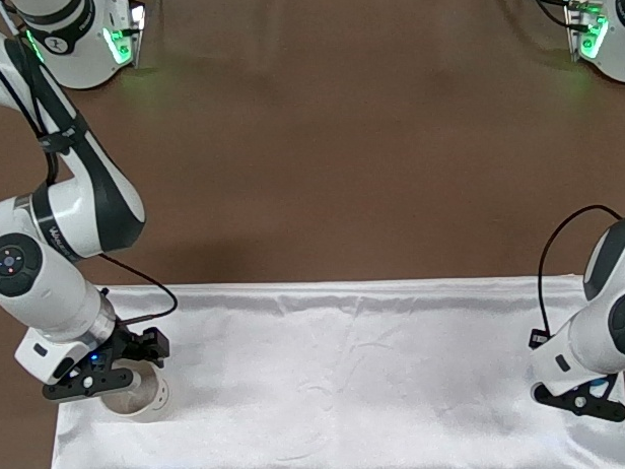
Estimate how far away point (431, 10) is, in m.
1.304
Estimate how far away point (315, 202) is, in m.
1.189
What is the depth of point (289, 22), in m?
1.297
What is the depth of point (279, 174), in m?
1.201
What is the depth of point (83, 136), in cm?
74.3
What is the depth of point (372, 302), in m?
1.100
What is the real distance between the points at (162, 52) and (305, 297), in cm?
59.4
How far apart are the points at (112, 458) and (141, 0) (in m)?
0.898
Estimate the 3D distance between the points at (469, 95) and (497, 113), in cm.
6.4
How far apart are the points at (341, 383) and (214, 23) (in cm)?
76.9
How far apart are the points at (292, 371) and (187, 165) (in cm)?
43.4
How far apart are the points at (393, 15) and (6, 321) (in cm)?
90.4
